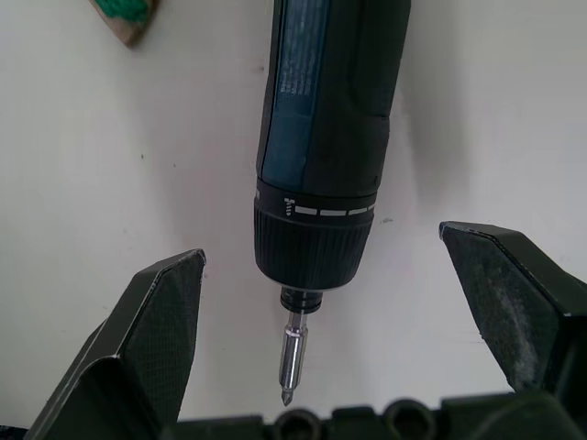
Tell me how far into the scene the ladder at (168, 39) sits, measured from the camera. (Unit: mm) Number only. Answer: not in the image
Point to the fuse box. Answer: no fuse box in view
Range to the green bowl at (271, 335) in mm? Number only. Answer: not found
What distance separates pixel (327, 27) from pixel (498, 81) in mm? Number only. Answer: 59
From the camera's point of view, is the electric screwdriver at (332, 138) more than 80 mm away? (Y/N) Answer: Y
